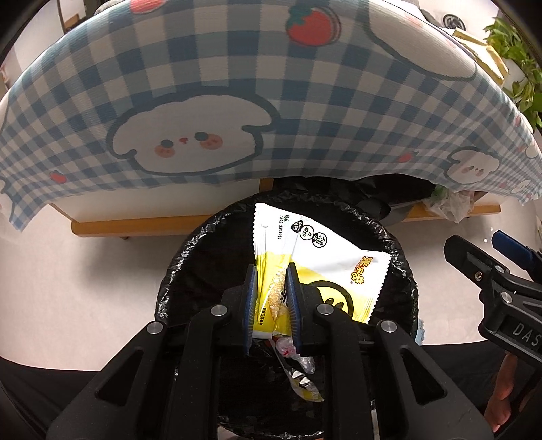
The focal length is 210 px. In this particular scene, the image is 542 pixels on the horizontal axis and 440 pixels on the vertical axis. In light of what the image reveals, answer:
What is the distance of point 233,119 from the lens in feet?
0.39

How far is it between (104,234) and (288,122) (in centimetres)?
37.8

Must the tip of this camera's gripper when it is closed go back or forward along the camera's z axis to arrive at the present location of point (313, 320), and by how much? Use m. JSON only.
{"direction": "back", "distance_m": 0.058}

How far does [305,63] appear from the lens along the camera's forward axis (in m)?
0.08

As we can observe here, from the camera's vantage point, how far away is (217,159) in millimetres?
153

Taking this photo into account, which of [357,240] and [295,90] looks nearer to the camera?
[295,90]

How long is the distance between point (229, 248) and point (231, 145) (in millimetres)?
138

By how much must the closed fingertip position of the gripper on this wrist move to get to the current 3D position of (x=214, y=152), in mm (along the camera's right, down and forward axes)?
(-40, -87, 15)

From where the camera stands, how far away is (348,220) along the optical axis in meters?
0.23

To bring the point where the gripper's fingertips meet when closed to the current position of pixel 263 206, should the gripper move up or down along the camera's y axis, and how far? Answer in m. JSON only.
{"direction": "up", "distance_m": 0.046}

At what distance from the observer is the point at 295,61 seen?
8.3 cm

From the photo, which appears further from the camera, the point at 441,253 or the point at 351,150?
the point at 441,253

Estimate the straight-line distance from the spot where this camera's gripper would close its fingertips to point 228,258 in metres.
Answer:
0.14

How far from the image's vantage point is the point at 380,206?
0.31m

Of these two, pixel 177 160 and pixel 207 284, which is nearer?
pixel 177 160

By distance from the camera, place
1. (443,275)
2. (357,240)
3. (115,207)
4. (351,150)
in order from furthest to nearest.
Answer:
(443,275)
(115,207)
(357,240)
(351,150)

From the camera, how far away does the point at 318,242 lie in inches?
5.05

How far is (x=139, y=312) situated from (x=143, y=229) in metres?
0.24

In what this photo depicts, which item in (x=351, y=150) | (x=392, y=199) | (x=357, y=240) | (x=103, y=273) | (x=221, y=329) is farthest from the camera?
(x=103, y=273)

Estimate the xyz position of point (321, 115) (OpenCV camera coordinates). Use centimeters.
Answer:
(3.4, -7.0, 12.0)

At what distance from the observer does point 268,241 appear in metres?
0.13

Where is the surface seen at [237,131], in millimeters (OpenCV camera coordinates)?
(-21, -60, 129)

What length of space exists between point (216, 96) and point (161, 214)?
0.25 metres

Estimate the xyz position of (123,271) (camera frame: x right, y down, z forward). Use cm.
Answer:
(-37.0, 12.6, 42.4)

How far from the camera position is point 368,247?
8.96 inches

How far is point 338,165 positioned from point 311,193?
0.06 meters

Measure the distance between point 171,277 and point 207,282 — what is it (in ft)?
0.23
